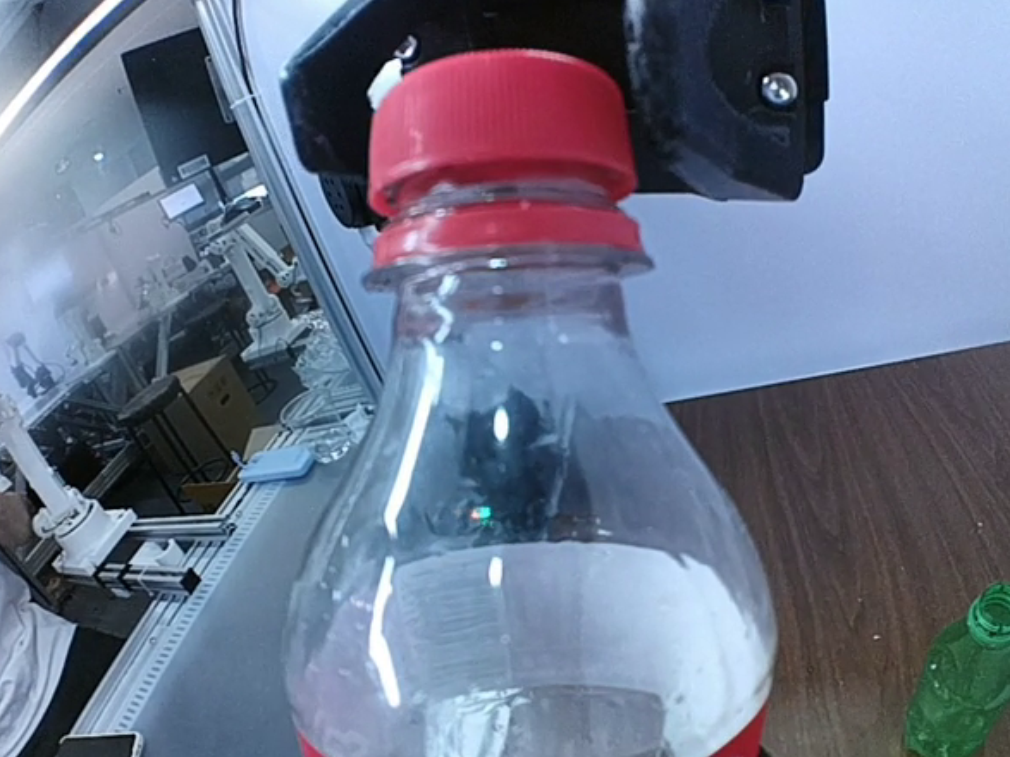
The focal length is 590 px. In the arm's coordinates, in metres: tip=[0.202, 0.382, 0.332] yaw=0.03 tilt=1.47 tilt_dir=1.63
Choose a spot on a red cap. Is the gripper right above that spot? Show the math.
Red cap: at (496, 114)
Spot straight below the gripper: (545, 711)
Gap right in the image ≈ 0.019 m (measured in the arm's xy plane; from this camera angle, the point appears left of the landing spot)
Gap up in the image ≈ 0.013 m
Image right, in the arm's axes = (cos(yaw), sin(yaw)) = (cos(0.03), sin(0.03)) = (1.000, 0.030)
Image up, in the arm's axes = (-sin(yaw), cos(yaw)) = (-0.030, 1.000)
Move = gap right · image right + gap up · image up = 0.019 · (1.000, 0.030) + 0.013 · (-0.030, 1.000) = (0.019, 0.014) m
New position = tip + move = (0.202, 0.382) + (0.019, 0.014) = (0.221, 0.396) m
Distance to move = √(0.019² + 0.014²) = 0.024 m
Lined up (within 0.02 m)? 0.024 ≥ 0.02, so no
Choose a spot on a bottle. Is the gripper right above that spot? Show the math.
Bottle: at (973, 676)
Spot straight below the gripper: (545, 711)
Gap right in the image ≈ 0.172 m
Gap up in the image ≈ 0.066 m
Image right, in the arm's axes = (cos(yaw), sin(yaw)) = (cos(0.03), sin(0.03)) = (1.000, 0.030)
Image up, in the arm's axes = (-sin(yaw), cos(yaw)) = (-0.030, 1.000)
Move = gap right · image right + gap up · image up = 0.172 · (1.000, 0.030) + 0.066 · (-0.030, 1.000) = (0.170, 0.071) m
New position = tip + move = (0.202, 0.382) + (0.170, 0.071) = (0.372, 0.453) m
Distance to move = √(0.170² + 0.071²) = 0.184 m
Lined up (within 0.02 m)? 0.184 ≥ 0.02, so no
